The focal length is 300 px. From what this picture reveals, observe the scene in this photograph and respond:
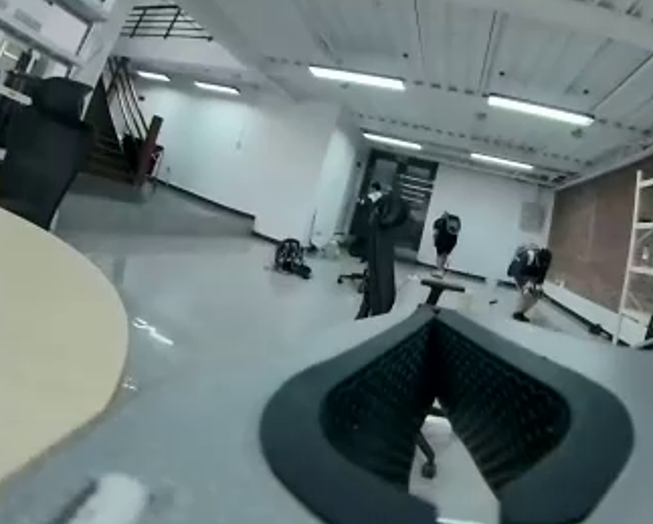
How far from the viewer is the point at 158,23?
4.60 metres

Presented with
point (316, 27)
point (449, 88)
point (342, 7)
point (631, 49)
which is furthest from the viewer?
point (449, 88)

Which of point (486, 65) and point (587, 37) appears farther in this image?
point (486, 65)

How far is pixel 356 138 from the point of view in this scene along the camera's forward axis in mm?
5323

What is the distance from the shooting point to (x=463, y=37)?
6.868ft

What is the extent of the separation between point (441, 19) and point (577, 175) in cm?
408.5

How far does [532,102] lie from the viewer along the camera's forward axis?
2252 mm

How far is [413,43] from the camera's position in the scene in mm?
2499

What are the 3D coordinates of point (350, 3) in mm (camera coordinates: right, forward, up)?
(65, 2175, 2342)

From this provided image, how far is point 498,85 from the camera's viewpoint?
2735 millimetres

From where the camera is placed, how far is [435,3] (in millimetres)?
1773

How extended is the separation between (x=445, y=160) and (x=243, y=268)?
358.4 centimetres

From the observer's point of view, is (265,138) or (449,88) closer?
(449,88)

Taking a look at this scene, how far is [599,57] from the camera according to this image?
1.51m

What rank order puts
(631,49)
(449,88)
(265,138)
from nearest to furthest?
(631,49)
(449,88)
(265,138)

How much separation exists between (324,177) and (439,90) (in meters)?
2.34

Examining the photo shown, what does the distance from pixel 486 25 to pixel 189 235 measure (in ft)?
14.29

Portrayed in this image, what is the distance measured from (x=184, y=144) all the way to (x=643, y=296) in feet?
23.97

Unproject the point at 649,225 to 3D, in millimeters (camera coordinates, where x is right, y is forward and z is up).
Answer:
(2675, 1672, 78)

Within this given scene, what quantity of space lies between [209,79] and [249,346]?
16.549 ft

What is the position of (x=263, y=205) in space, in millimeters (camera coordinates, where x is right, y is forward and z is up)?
(-1069, 5263, 909)

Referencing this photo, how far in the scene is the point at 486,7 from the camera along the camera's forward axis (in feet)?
4.60

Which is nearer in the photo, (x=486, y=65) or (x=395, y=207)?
(x=395, y=207)
